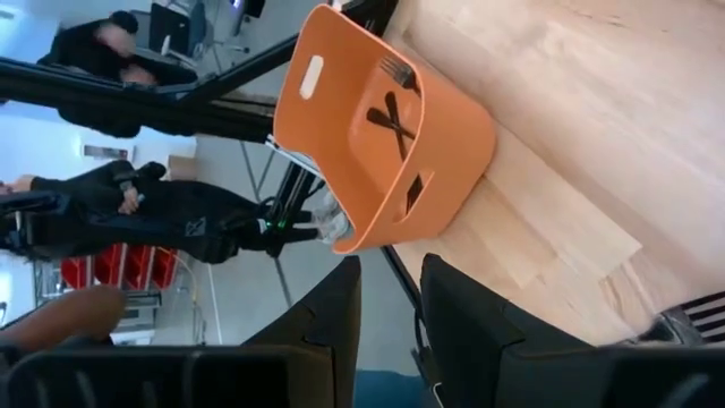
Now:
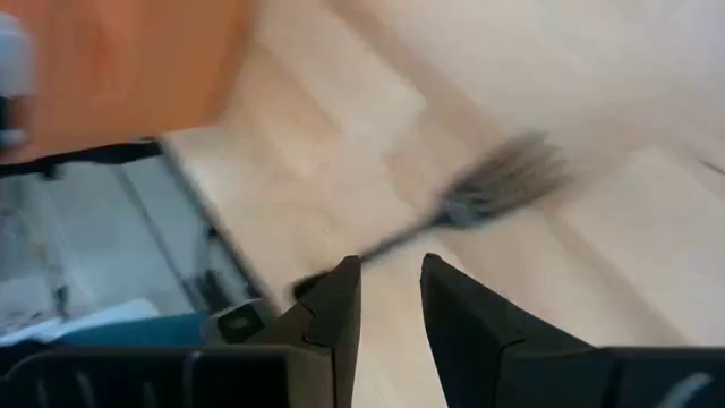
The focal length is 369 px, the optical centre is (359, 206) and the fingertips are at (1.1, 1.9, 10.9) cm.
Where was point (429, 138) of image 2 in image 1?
[645, 273]
